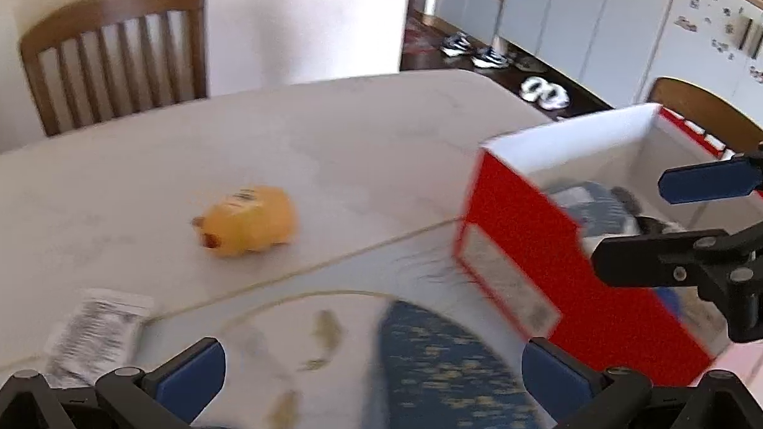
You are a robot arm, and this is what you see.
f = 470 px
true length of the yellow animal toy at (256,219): 7.5 centimeters
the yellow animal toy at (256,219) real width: 4.7 centimeters
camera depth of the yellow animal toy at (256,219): 33.2 centimeters
